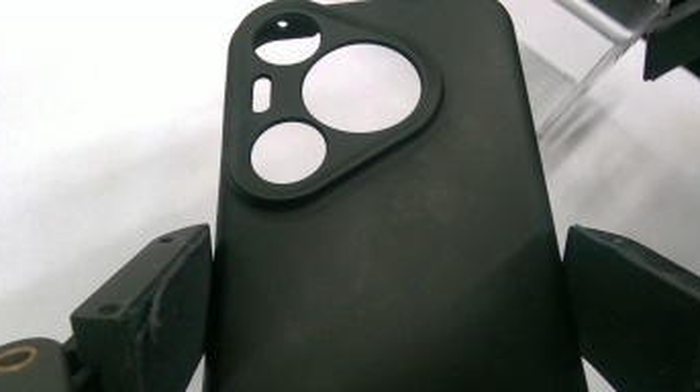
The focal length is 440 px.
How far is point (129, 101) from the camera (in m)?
0.21
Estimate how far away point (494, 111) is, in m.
0.10
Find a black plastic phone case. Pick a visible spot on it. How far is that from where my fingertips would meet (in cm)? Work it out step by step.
Where the fingertips would meet: at (381, 270), depth: about 11.2 cm
Black plastic phone case: at (396, 376), depth: about 8.2 cm
Ahead = object depth - fingertip depth = 8.2 - 11.2 = -3.0 cm
Right of the fingertips: about 0.0 cm
Down from the fingertips: about 1.8 cm
Straight-line distance = sqrt(ahead^2 + right^2 + down^2) = sqrt((-3.0)^2 + 0.0^2 + 1.8^2) = 3.5 cm
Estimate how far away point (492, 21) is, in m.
0.11
